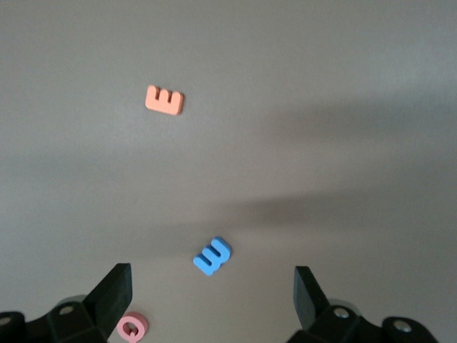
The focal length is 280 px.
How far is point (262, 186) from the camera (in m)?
0.26
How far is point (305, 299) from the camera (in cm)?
12.6
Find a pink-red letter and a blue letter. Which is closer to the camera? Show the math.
Pink-red letter: at (131, 326), depth: about 31.3 cm
Blue letter: at (212, 256), depth: about 27.5 cm
Depths: 27.5 < 31.3
Closer: blue letter
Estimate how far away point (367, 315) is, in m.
0.28
